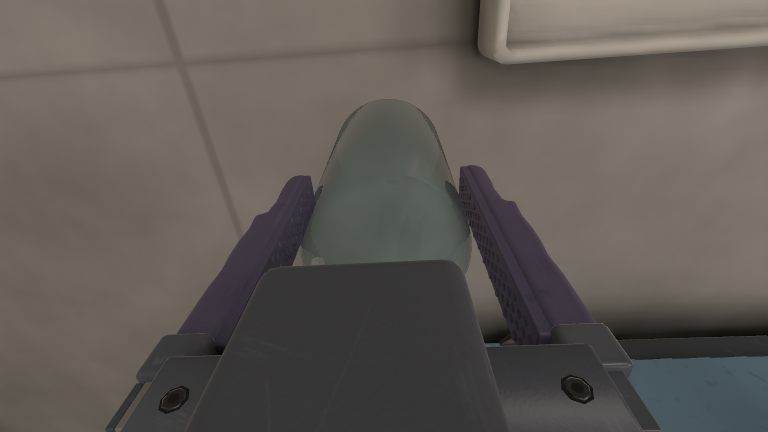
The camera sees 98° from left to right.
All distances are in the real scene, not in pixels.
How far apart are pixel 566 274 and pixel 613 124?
0.152 metres

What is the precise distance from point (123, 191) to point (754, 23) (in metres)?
0.486

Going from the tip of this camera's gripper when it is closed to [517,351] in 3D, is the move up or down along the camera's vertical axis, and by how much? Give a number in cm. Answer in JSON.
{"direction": "down", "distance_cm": 4.0}

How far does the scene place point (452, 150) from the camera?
0.891 ft

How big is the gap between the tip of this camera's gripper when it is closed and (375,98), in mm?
111

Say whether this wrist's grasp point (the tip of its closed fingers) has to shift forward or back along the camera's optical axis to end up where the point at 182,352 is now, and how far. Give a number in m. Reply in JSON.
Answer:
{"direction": "back", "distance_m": 0.093}

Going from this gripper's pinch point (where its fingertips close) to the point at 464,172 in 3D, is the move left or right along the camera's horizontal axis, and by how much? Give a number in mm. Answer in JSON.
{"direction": "right", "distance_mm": 36}

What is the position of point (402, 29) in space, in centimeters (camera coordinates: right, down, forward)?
(1.3, -12.7, 22.8)

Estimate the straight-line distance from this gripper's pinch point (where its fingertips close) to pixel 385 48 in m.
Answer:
0.122

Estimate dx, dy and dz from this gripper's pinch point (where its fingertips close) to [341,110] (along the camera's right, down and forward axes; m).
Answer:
(-0.033, -0.066, 0.089)

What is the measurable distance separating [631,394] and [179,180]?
1.068ft

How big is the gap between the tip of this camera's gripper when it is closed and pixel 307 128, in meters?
0.126

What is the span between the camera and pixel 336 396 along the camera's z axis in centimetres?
3.3

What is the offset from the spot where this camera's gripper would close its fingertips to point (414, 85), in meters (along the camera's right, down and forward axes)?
(0.022, -0.081, 0.078)

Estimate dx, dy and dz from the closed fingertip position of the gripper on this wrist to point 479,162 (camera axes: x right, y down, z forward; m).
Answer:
(0.078, -0.029, 0.108)

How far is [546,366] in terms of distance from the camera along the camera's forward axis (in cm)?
5.8

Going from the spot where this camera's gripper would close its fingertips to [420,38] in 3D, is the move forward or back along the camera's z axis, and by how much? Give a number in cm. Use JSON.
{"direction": "forward", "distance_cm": 6.2}

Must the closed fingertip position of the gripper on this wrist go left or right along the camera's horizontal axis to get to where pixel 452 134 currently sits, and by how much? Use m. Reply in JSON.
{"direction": "right", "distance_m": 0.053}

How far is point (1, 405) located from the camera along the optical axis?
481 millimetres

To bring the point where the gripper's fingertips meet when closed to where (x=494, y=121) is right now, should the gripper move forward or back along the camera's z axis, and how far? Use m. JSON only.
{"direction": "forward", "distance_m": 0.091}
